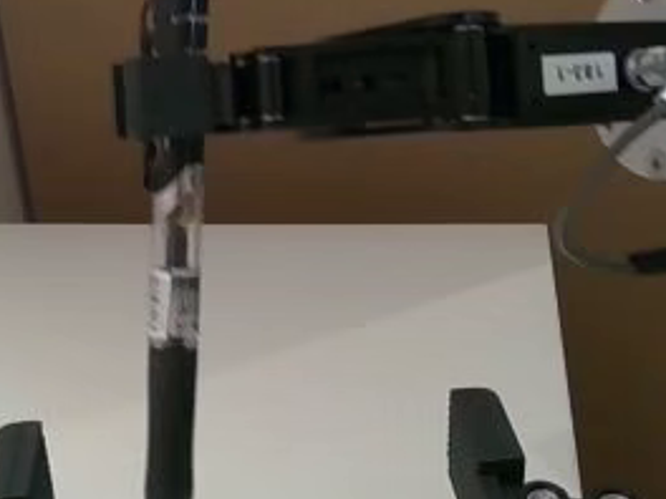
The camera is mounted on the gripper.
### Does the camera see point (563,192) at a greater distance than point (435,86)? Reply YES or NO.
YES

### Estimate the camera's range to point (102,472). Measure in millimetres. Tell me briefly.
The depth is 518 mm.

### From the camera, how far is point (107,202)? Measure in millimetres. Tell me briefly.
I'd say 931 mm.

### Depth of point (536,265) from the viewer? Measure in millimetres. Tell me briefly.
It's about 706 mm away.

